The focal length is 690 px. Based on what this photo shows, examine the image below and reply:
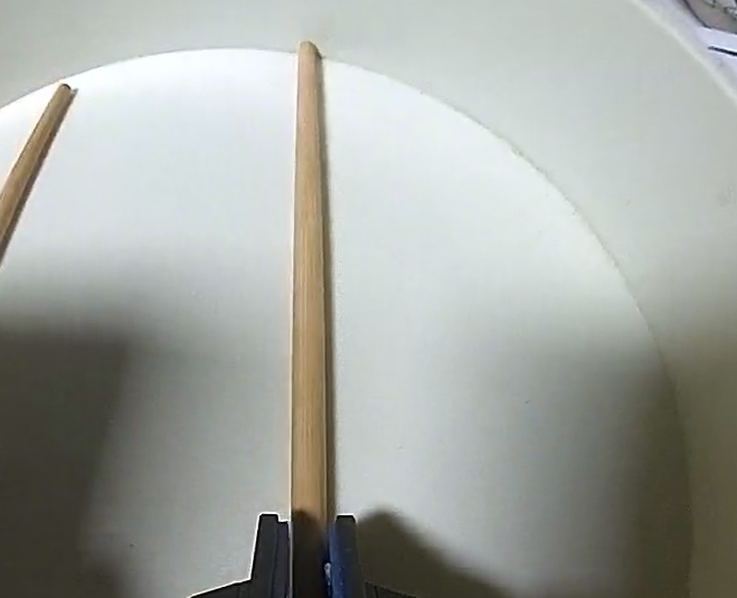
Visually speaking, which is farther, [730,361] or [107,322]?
[107,322]

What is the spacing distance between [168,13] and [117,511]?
13.7 centimetres

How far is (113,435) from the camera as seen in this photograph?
0.463 feet

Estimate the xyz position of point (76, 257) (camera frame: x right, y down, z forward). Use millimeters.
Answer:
(-74, -12, 165)

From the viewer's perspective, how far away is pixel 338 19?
0.568 feet

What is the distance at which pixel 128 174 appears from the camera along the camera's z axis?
175mm

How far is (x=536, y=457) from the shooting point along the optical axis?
0.13m

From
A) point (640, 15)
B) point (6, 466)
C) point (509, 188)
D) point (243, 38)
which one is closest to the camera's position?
point (640, 15)

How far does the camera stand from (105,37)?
0.19m

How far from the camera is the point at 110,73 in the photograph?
0.19 m

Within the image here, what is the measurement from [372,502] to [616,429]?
0.171 feet

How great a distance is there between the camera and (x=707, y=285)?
11.8cm

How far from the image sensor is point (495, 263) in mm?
153

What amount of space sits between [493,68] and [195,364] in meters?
0.10

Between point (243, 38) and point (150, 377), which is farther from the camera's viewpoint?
point (243, 38)

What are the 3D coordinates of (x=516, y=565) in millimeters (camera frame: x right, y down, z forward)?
(29, 50, 122)

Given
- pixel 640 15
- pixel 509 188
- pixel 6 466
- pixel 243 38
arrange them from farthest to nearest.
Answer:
1. pixel 243 38
2. pixel 509 188
3. pixel 6 466
4. pixel 640 15

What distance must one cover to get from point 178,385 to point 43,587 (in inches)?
2.13

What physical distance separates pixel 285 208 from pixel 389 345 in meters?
0.04

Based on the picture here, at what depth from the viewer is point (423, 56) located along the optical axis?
0.548ft

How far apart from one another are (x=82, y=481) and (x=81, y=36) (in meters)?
0.13

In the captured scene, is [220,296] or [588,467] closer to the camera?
[588,467]

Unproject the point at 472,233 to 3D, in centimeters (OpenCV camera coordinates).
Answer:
(2.4, -1.5, 15.7)
